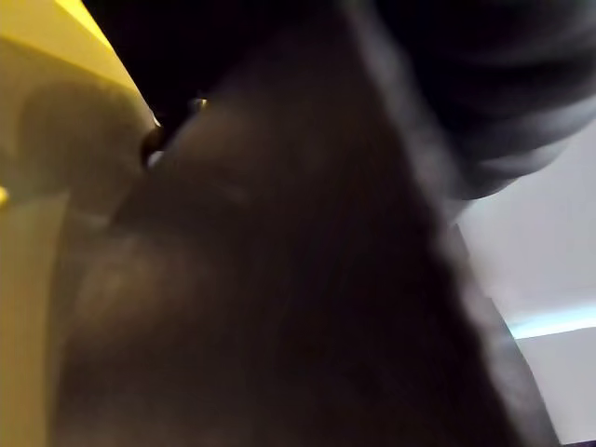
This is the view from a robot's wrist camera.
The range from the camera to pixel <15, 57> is 5.4cm.
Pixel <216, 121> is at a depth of 6.4cm.
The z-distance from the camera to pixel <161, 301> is 4.9cm.
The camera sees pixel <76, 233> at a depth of 5.6cm.
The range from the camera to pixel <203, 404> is 4.0cm.
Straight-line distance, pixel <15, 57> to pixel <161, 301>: 5.7cm.
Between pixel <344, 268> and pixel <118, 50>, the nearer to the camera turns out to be pixel <344, 268>.
